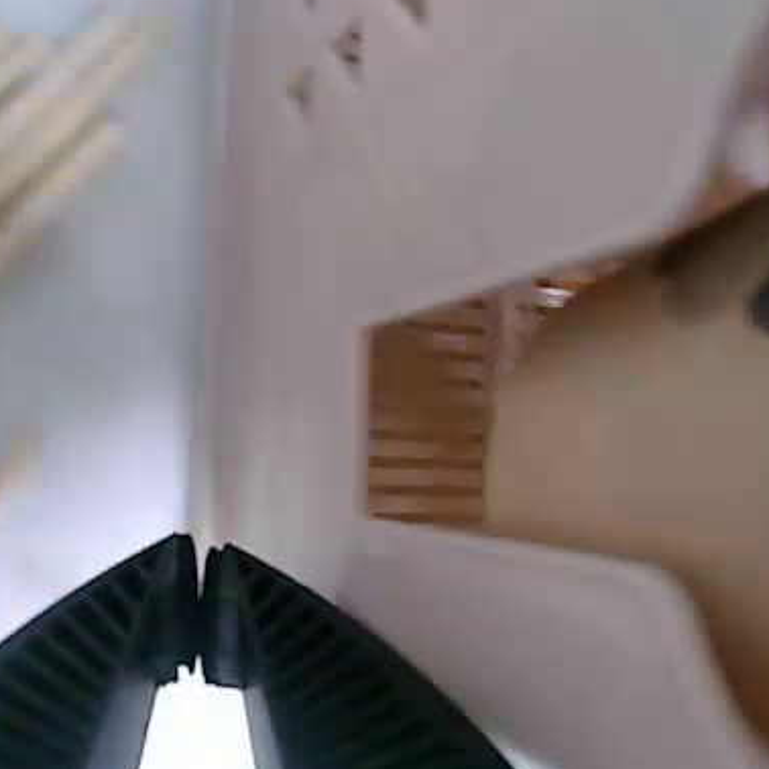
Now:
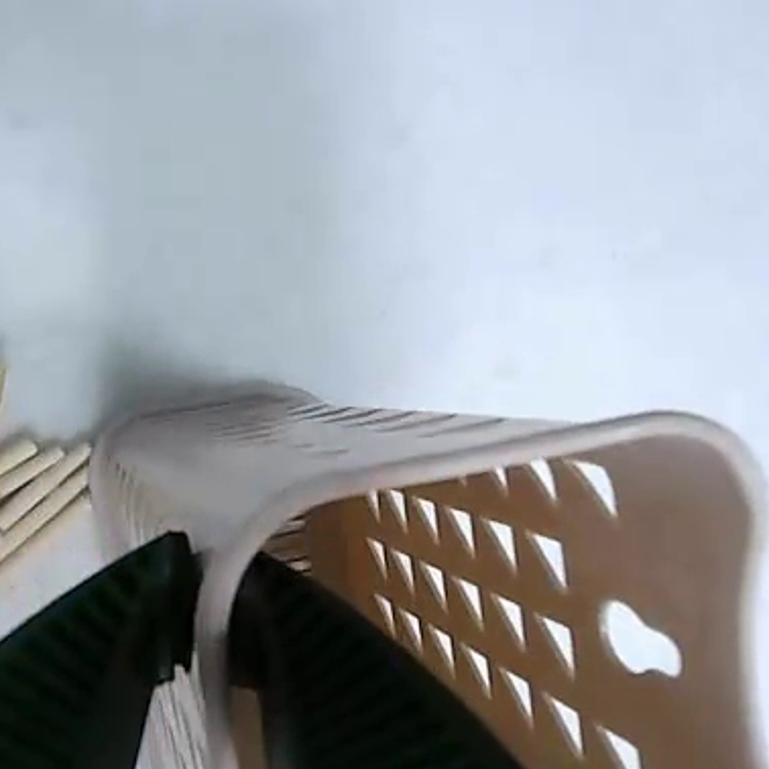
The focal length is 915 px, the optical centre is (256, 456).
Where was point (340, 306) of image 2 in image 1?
out of view
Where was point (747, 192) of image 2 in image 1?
out of view
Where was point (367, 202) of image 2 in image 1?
out of view
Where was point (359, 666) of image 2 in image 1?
on the gripper
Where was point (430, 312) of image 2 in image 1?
out of view
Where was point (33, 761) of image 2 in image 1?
on the gripper
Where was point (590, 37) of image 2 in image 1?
out of view
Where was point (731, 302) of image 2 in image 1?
out of view
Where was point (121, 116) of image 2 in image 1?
out of view
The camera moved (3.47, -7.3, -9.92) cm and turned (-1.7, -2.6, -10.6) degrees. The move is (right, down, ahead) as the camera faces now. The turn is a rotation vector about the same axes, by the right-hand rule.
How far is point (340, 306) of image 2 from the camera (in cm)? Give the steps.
Same point in image 1: out of view, so can't triangulate
Estimated depth ~ 26.7 cm
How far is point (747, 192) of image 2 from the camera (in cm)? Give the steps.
Same point in image 1: out of view, so can't triangulate
Estimated depth ~ 30.3 cm
